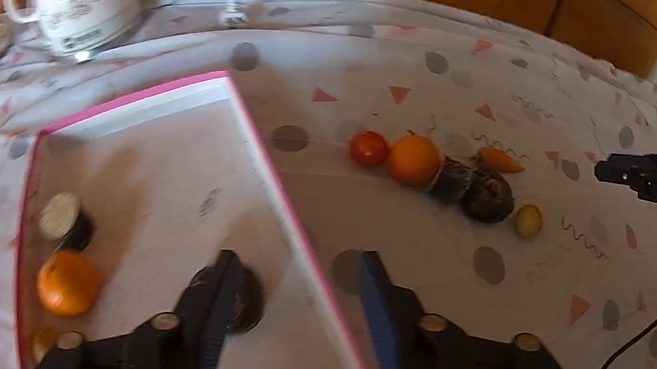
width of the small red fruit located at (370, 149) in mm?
30mm.
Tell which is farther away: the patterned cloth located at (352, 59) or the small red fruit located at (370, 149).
The patterned cloth.
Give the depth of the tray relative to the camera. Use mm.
238mm.
